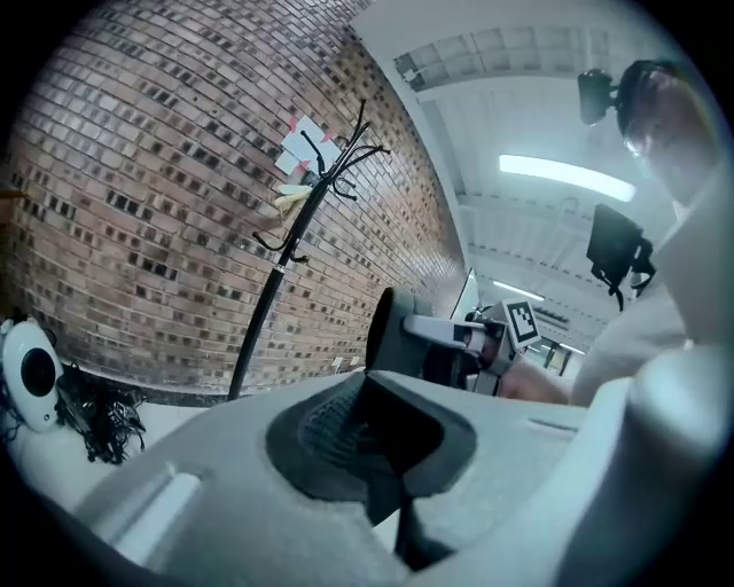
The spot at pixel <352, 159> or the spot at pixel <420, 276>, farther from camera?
The spot at pixel <420, 276>
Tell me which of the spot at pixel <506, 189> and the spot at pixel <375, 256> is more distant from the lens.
The spot at pixel <506, 189>
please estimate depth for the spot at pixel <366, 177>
~1.00 meters
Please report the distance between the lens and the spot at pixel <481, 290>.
~4.51 meters
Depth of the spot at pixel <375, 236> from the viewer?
~1.25 meters
